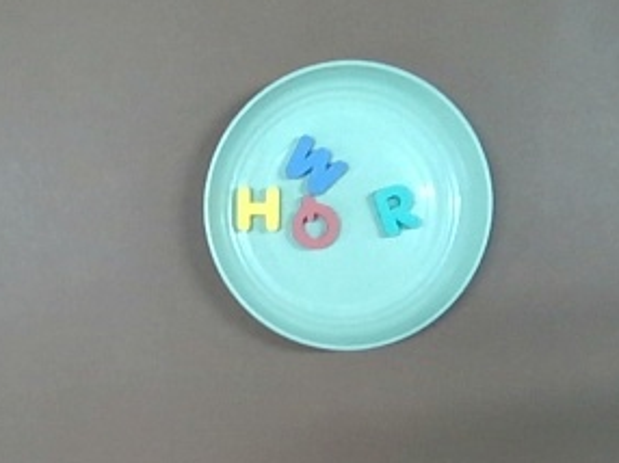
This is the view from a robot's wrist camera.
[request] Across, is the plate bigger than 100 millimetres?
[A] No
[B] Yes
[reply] B
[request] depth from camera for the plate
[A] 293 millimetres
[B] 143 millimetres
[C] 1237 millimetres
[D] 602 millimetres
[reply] D
